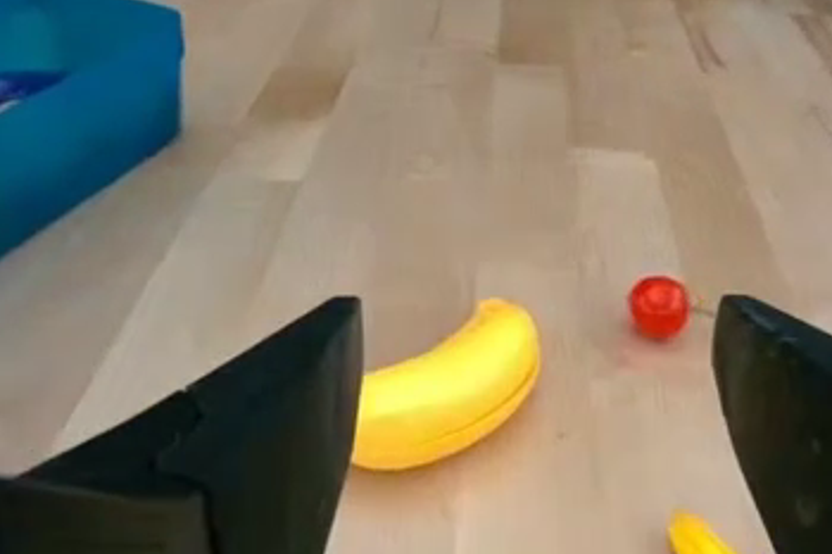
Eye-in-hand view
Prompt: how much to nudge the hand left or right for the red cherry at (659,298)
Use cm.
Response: 7.0 cm right

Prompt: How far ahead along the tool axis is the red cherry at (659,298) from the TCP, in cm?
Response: 18.3 cm

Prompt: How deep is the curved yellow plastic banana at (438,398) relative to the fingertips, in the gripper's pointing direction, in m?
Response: 0.120 m

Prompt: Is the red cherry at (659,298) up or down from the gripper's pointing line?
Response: Down

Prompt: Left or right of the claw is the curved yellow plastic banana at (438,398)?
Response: Left

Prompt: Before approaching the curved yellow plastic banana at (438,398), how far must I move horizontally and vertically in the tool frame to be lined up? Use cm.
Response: 1.7 cm left; 9.2 cm down

